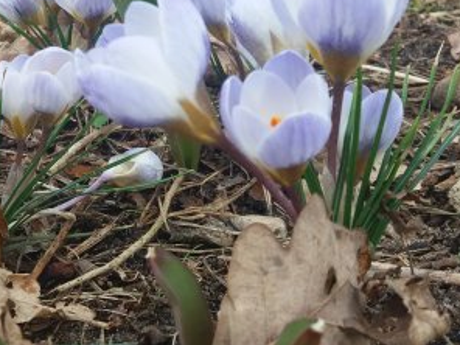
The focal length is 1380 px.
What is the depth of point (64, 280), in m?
0.54
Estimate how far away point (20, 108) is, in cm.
53.4
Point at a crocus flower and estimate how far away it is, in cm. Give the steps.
Position in the image: (154, 69)
Endpoints: (145, 2), (162, 126)
Span in pixels = √((162 − 145)² + (126 − 2)²) = 125 px
Real span ≈ 4.0 cm
Depth = focal length × real span / span in pixels = 1380 × 4.0 / 125 = 44.2 cm
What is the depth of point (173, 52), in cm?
43.7
